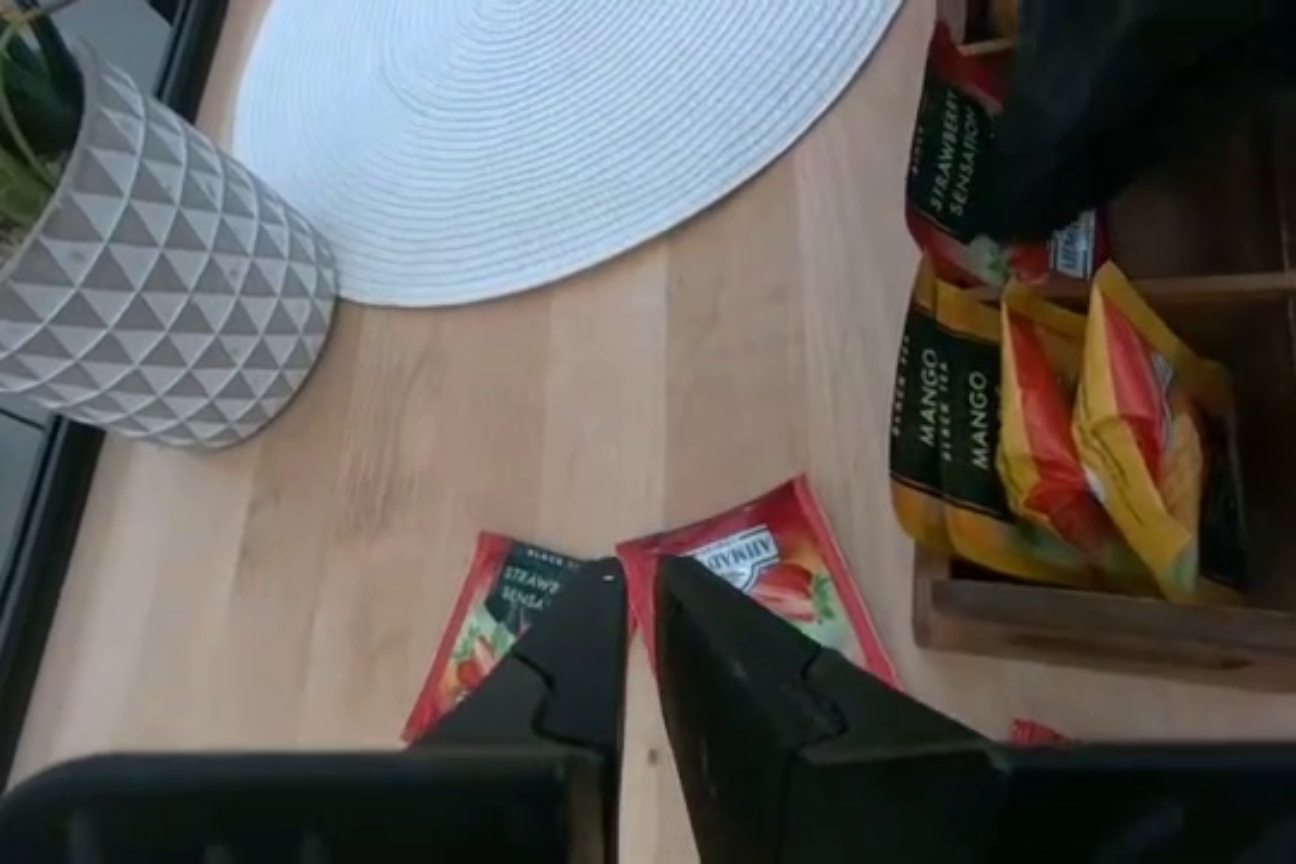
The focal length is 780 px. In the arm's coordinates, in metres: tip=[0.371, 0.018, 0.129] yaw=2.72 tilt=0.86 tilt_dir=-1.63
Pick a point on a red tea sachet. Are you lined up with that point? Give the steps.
Red tea sachet: pixel (762, 543)
Going straight down, the gripper lands at: (781, 693)
Error right in the image ~ 0.001 m
Error up in the image ~ 0.042 m
Image right, in the arm's axes = (cos(yaw), sin(yaw)) = (cos(2.72), sin(2.72)) = (-0.912, 0.409)
Image up, in the arm's axes = (-sin(yaw), cos(yaw)) = (-0.409, -0.912)
Move = error right * image right + error up * image up = 0.001 * (-0.912, 0.409) + 0.042 * (-0.409, -0.912) = (-0.018, -0.038) m
Goal = tip + move = (0.371, 0.018) + (-0.018, -0.038) = (0.353, -0.020) m
Distance to move = sqrt((-0.018)**2 + (-0.038)**2) = 0.042 m
Lined up (within 0.02 m)? 0.042 >= 0.02, so no
